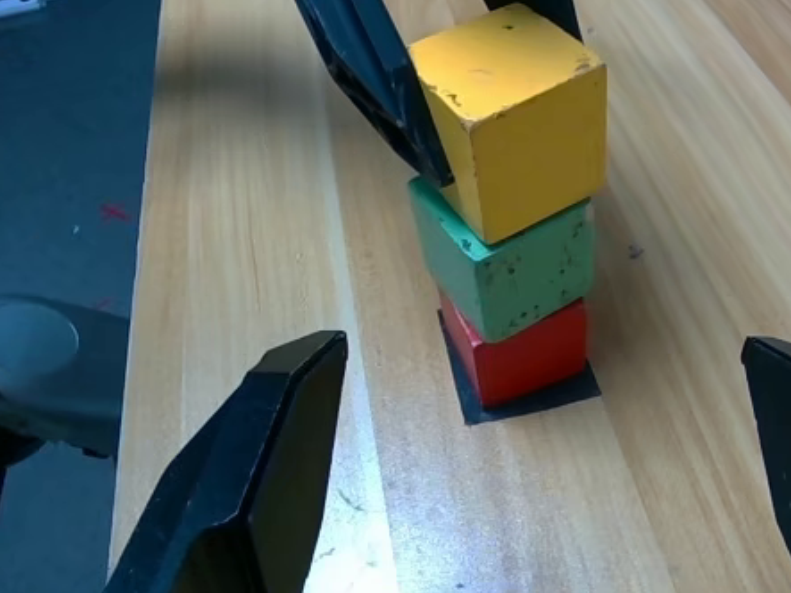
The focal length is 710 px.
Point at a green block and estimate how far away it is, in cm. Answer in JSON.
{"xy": [506, 284], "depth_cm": 20.0}
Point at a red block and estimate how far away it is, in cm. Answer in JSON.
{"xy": [545, 352], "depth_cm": 23.5}
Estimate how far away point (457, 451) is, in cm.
23.9
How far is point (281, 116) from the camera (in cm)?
36.8
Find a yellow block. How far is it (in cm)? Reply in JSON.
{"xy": [515, 91], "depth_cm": 16.8}
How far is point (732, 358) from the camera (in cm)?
25.1
